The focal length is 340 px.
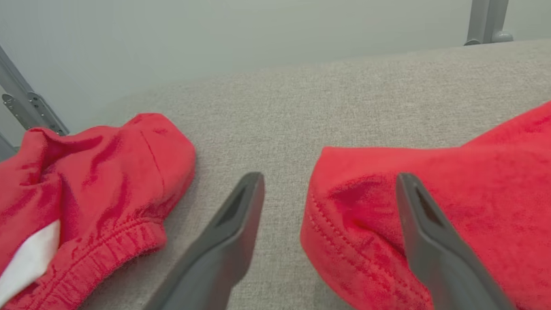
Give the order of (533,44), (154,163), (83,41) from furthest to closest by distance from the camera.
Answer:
(83,41) → (533,44) → (154,163)

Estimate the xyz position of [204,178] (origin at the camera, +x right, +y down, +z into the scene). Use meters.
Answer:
(-0.050, 0.017, 0.247)

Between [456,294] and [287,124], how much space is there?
8.64 inches

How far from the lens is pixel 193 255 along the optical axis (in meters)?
0.076

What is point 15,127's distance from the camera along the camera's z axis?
82.8cm

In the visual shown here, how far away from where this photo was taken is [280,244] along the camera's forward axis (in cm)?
18.7

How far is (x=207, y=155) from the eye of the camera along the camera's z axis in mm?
268

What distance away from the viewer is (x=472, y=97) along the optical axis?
9.58 inches

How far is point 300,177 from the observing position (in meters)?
0.222

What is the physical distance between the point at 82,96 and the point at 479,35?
872 mm

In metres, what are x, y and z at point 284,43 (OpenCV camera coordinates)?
(0.020, -0.219, 0.654)

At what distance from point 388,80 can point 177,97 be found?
0.740 feet

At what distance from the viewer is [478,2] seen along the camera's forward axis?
0.547 m

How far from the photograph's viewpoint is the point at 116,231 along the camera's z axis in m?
0.174

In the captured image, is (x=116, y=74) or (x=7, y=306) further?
(x=116, y=74)

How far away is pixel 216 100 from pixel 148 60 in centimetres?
46.2

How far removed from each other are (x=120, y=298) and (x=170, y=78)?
0.631 metres

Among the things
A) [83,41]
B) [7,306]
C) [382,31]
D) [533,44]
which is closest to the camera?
[7,306]

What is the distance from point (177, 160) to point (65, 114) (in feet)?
2.595

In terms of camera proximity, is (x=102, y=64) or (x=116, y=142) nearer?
(x=116, y=142)

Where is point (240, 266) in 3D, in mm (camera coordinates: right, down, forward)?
(-9, 28, 84)

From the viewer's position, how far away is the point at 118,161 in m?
0.221

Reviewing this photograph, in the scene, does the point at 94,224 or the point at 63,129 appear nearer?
the point at 94,224
